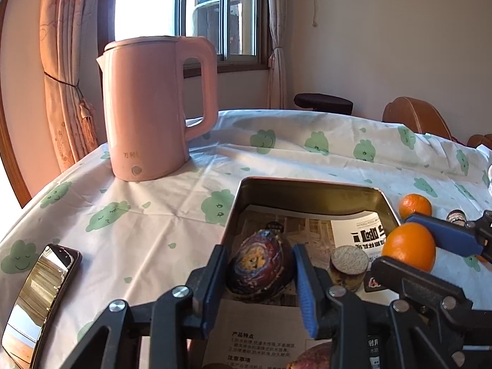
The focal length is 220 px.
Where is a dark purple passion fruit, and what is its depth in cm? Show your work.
Pixel: (261, 264)
Edge pixels: (228, 288), (291, 246)
Span in pixels = sqrt((291 - 228)^2 + (288 - 246)^2) = 76 px
Real span ≈ 3.8 cm
Distance from the camera = focal length * real span / span in pixels = 220 * 3.8 / 76 = 11.0 cm
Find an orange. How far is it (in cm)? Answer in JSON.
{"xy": [410, 246], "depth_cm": 9.0}
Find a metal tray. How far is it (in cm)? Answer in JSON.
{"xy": [311, 189], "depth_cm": 21.8}
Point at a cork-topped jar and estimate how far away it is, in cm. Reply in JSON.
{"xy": [348, 267], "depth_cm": 14.3}
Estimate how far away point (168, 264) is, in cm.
17.6
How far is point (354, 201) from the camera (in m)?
0.22
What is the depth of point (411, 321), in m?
0.05
